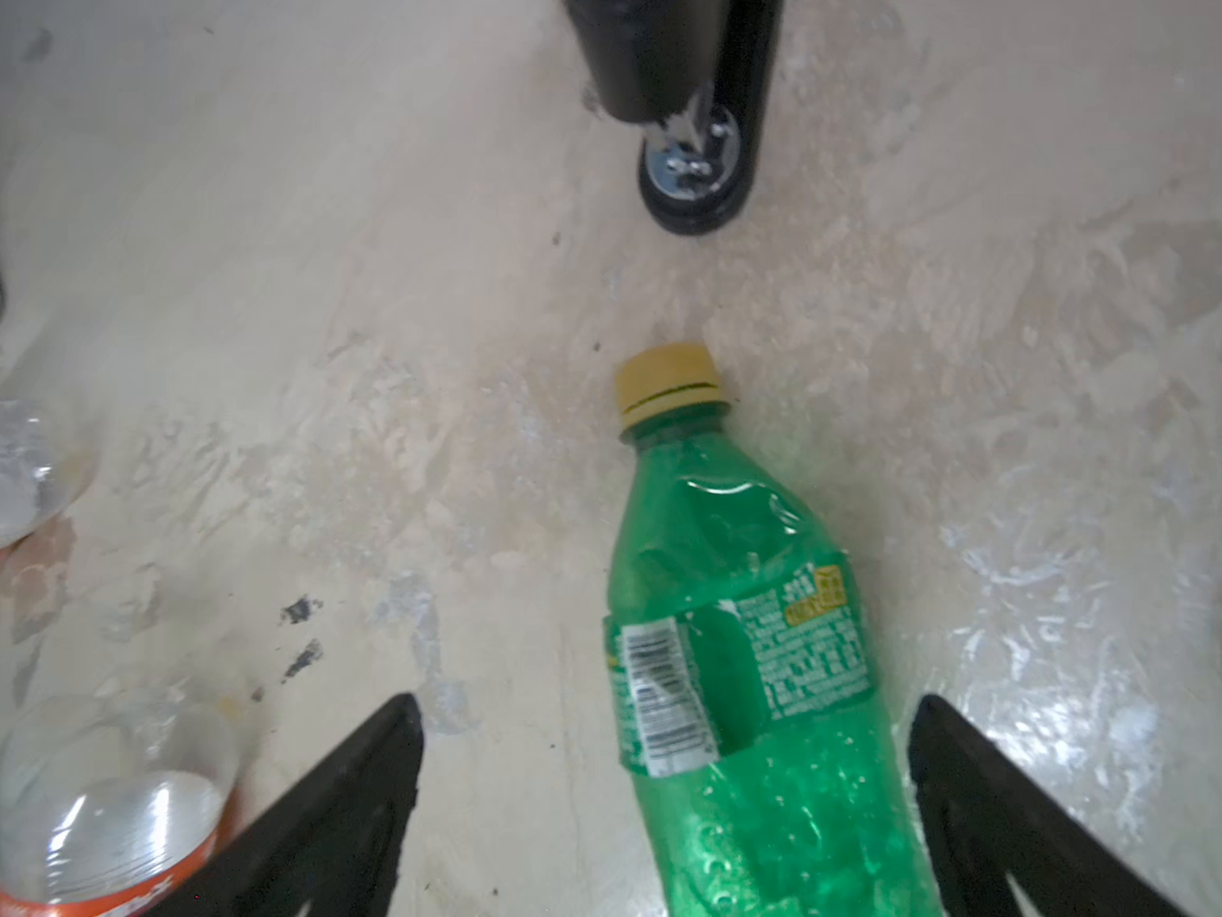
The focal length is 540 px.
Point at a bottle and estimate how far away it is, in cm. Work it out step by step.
Position in the image: (748, 707)
Edge pixels: (611, 680), (859, 615)
Apparent size = sqrt((859 - 611)^2 + (680 - 615)^2) = 256 px
Physical size: about 6.2 cm
Depth = focal length * physical size / apparent size = 540 * 6.2 / 256 = 13.1 cm
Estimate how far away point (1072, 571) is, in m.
0.14
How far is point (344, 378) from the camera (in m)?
0.21
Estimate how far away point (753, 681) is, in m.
0.13
